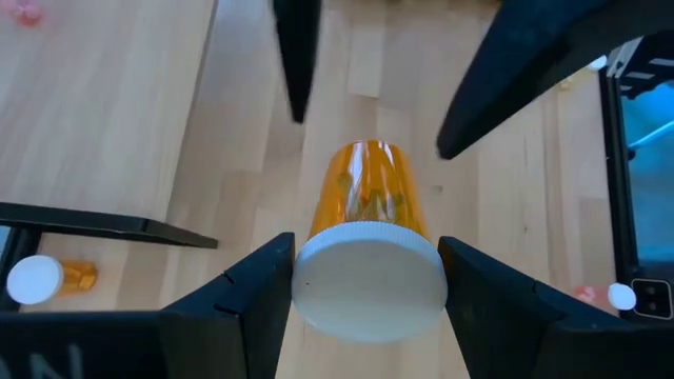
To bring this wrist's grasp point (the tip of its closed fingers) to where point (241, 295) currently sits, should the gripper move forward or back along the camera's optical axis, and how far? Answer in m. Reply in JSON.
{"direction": "back", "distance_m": 0.043}

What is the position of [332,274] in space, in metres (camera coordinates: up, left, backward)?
(-0.024, 0.002, -0.102)

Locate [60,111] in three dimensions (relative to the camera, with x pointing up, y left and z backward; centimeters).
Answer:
(6.8, 23.2, -28.0)

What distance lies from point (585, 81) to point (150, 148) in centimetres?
59.0

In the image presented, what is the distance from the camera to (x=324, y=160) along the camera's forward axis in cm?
44.3

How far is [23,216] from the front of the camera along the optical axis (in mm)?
232

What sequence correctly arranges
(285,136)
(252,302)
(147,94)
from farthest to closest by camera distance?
(285,136) → (147,94) → (252,302)

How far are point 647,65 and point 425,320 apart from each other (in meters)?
0.793

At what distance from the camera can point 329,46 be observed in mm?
482

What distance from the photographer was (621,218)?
45.7 centimetres

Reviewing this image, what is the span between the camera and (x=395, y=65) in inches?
19.08

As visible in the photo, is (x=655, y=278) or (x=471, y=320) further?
(x=655, y=278)

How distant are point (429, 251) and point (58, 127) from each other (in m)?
0.320

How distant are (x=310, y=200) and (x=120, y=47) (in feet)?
0.808

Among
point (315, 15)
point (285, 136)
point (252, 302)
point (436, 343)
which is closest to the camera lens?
point (252, 302)

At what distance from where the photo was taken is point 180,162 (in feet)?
0.923

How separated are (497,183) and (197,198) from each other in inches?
15.32

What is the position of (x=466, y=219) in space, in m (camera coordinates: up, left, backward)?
(-0.034, -0.164, -0.441)

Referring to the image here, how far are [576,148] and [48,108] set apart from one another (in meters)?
0.613

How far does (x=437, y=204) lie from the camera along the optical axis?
442 mm

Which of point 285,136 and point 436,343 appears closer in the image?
point 436,343

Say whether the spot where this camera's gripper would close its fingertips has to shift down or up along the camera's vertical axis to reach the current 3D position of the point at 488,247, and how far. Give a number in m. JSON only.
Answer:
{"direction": "down", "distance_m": 0.051}

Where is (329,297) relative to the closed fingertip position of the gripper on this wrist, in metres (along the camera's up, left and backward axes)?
(-0.014, 0.013, 0.002)

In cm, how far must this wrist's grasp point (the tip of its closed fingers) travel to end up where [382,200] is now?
1.7

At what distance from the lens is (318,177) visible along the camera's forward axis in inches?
17.19

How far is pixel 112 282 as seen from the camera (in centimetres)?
38.7

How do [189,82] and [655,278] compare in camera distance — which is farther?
[655,278]
